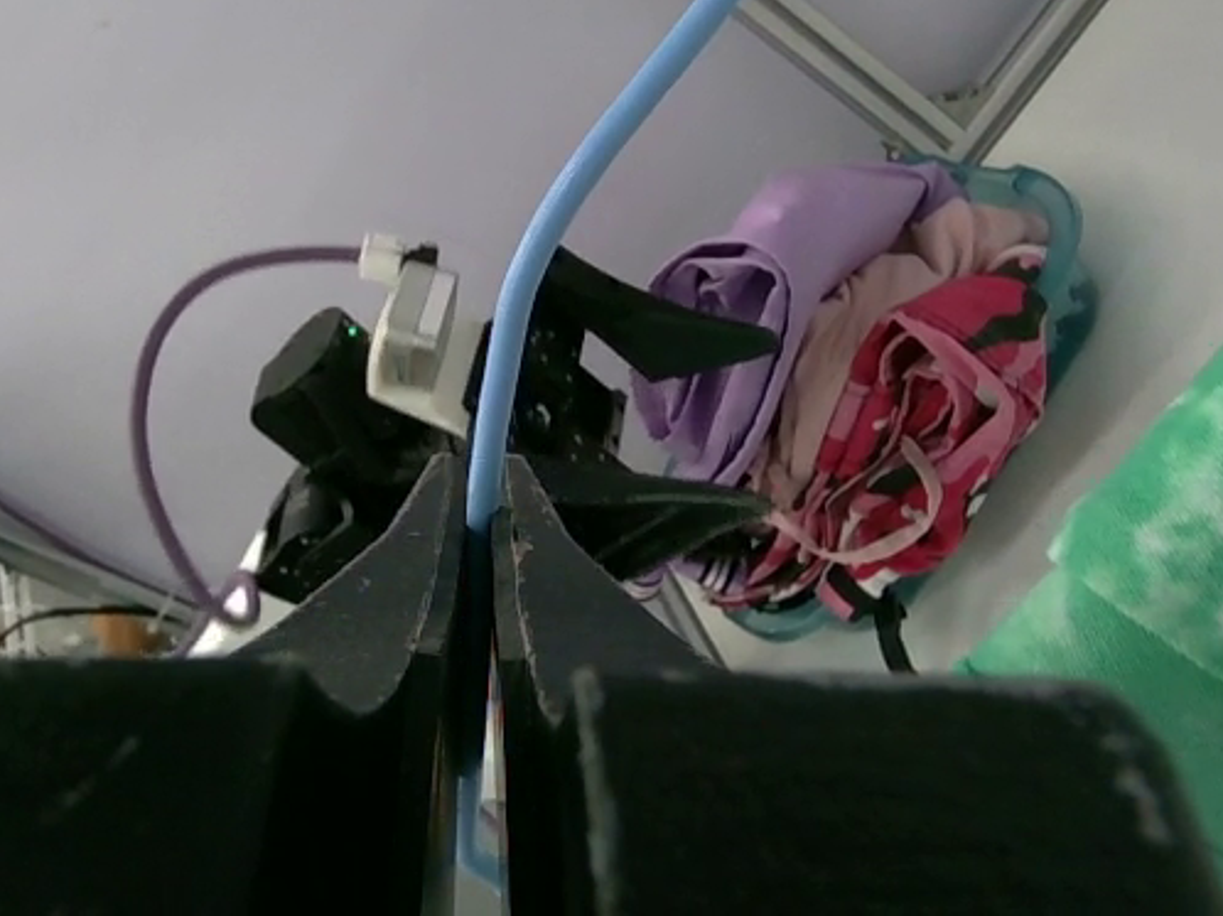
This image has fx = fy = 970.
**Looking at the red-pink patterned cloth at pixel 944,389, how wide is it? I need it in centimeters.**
Best guess: 8.8 centimeters.

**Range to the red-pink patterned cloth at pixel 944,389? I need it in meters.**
0.532 meters from the camera.

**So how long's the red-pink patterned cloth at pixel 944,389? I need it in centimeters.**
Approximately 24.6 centimeters.

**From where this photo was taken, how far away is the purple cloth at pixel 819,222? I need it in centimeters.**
Maybe 54.0 centimeters.

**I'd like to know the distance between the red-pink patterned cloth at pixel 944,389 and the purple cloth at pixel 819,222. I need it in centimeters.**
~11.6 centimeters

